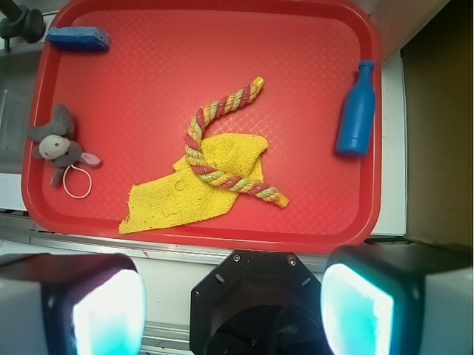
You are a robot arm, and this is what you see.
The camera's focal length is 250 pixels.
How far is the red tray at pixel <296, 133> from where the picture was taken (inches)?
The depth is 11.0 in.
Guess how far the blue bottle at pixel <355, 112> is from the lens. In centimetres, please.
I'd say 25.4 cm.
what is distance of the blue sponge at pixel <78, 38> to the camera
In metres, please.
Around 0.279 m.
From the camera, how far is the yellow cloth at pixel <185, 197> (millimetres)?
Around 269 mm.
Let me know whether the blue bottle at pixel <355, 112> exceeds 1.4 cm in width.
Yes
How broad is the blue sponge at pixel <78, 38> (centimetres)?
I'd estimate 3.0 cm.
